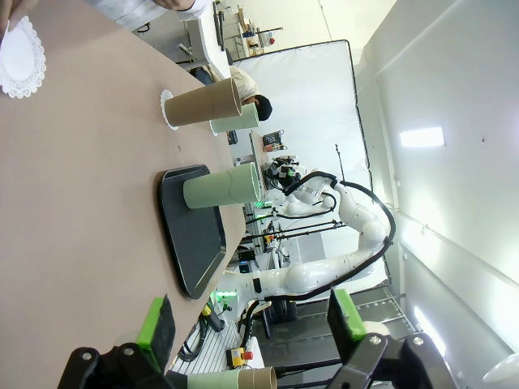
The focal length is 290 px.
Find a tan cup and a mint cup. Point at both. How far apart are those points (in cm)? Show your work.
Tan cup: pixel (212, 101), depth ≈ 57.8 cm
Mint cup: pixel (235, 185), depth ≈ 60.0 cm
Offset in the image plane ≈ 18.0 cm
Depth offset = 60.0 − 57.8 = 2.2 cm
Straight-line distance = √(offset in the image plane² + depth offset²) = √(18.0² + 2.2²) = 18.1 cm
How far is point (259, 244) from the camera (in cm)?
282.3
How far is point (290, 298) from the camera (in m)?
1.067
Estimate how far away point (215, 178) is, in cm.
61.4
